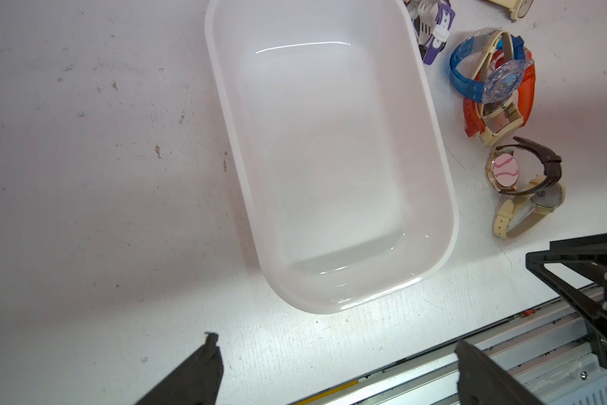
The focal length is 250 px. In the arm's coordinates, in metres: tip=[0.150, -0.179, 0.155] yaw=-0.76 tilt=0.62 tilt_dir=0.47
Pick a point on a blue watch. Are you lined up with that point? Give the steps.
Blue watch: at (490, 90)
Going straight down, the gripper lands at: (300, 292)
Error right in the picture ≈ 0.188 m
Error up in the picture ≈ 0.188 m
Picture right, in the arm's axes = (cos(yaw), sin(yaw)) = (cos(-0.76), sin(-0.76)) = (0.725, -0.689)
Picture up, in the arm's axes = (-sin(yaw), cos(yaw)) = (0.689, 0.725)
Move = error right × picture right + error up × picture up = 0.188 × (0.725, -0.689) + 0.188 × (0.689, 0.725) = (0.266, 0.007) m
Target = tip + move = (0.150, -0.179) + (0.266, 0.007) = (0.416, -0.172) m
Length of the move = √(0.266² + 0.007²) = 0.266 m
Lined up (within 0.02 m)? 0.266 ≥ 0.02, so no
